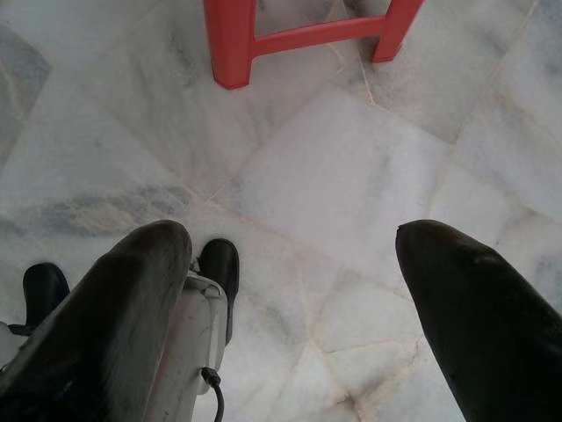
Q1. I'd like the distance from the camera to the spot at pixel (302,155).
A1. 647mm

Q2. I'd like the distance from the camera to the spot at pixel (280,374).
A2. 651mm

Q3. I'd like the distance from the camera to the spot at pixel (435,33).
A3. 663mm

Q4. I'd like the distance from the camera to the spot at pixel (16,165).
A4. 627mm

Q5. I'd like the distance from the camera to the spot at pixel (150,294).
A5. 76mm

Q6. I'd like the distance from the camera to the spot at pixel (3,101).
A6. 626mm

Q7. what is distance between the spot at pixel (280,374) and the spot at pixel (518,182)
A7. 581mm

